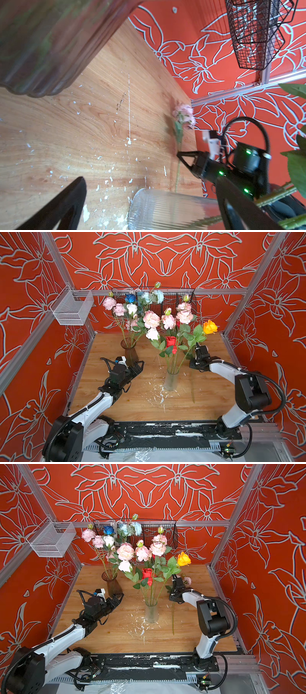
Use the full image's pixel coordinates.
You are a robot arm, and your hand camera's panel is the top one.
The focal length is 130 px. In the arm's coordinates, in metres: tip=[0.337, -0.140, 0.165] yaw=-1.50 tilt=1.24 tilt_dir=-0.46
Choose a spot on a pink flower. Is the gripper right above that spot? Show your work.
Pink flower: pixel (184, 116)
Where the gripper would land: (50, 184)
Error right in the picture ~ 0.378 m
Error up in the picture ~ 0.212 m
Picture right, in the arm's axes = (cos(yaw), sin(yaw)) = (cos(-1.50), sin(-1.50)) = (0.071, -0.997)
Picture up, in the arm's axes = (-sin(yaw), cos(yaw)) = (0.997, 0.071)
Move = error right * picture right + error up * picture up = 0.378 * (0.071, -0.997) + 0.212 * (0.997, 0.071) = (0.238, -0.362) m
Goal = tip + move = (0.337, -0.140) + (0.238, -0.362) = (0.575, -0.502) m
Distance to move = sqrt(0.238**2 + (-0.362)**2) = 0.433 m
Lined up (within 0.02 m)? 0.433 >= 0.02, so no
